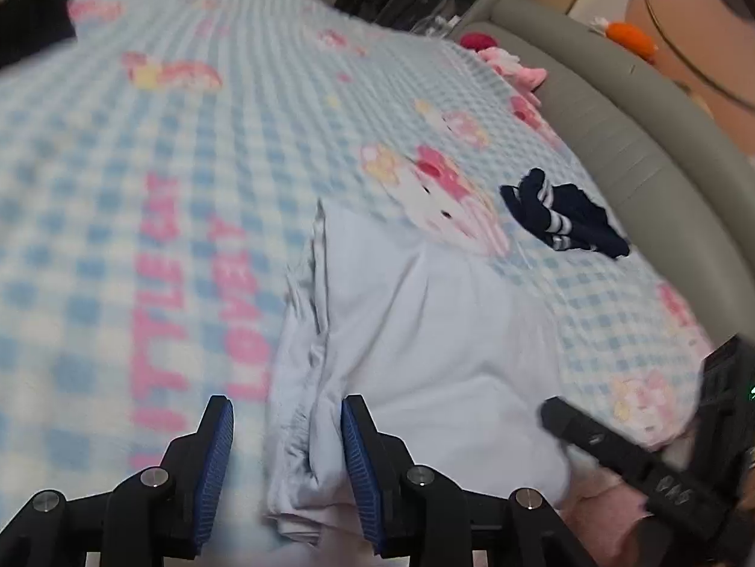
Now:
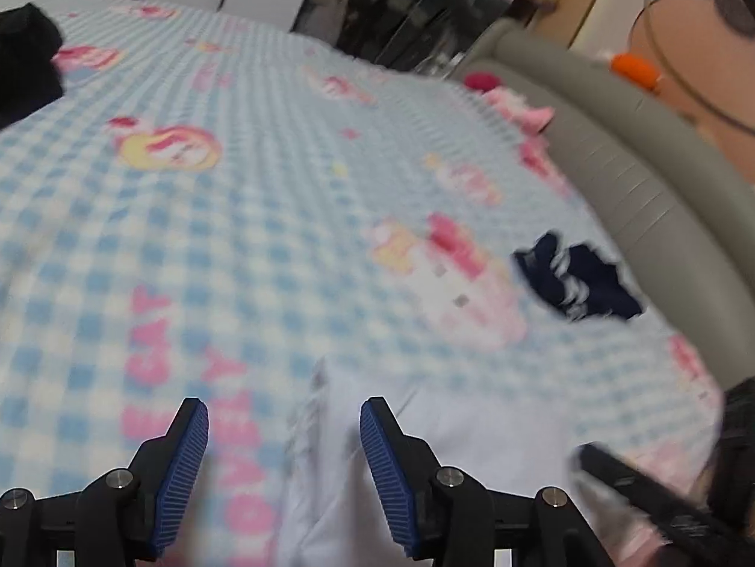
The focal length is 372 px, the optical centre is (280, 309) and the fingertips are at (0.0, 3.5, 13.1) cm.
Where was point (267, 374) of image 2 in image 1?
[265, 242]
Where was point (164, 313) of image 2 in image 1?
[173, 189]
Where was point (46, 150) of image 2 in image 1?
[64, 75]
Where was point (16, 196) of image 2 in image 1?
[39, 107]
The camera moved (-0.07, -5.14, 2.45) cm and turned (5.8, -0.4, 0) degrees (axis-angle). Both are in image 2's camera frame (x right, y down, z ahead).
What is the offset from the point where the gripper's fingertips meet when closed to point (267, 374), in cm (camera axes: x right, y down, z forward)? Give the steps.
Same point in image 1: (265, 242)
Lens distortion: small
Without the rotation = (265, 242) rotated by (-5.8, 0.4, 0) degrees = (268, 280)
Disparity in y = 280 − 374 = -94 px
Pixels from centre = 280 − 309 = -29 px
Depth = (focal length × move down − pixels from centre × move ahead) / disparity = (372 × (-5.14) − (-29) × 2.45) / (-94) = (-1912.08 − (-71.05)) / (-94) = -1841.03 / (-94) = 19.6 cm
Right of the camera = (x − centre x) × depth / focal length = (267 − 280) × 19.6 / 372 = -0.7 cm
Down from the camera = (y − centre y) × depth / focal length = (374 − 309) × 19.6 / 372 = 3.4 cm
From the fingertips = (right, down, depth) − fingertips = (-0.7, 3.4, 19.6) − (0.0, 3.5, 13.1) = (-0.7, -0.1, 6.5) cm
Between the fingers? no
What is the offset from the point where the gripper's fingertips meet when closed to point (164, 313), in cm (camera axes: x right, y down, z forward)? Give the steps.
Same point in image 1: (173, 189)
Lens distortion: too large to triangulate
Depth by eye ≈ 18.7 cm
Right of the camera ≈ -6.1 cm
Down from the camera ≈ 0.2 cm
From the fingertips = (right, down, depth) − fingertips = (-6.1, 0.2, 18.7) − (0.0, 3.5, 13.1) = (-6.1, -3.3, 5.6) cm
Between the fingers? no
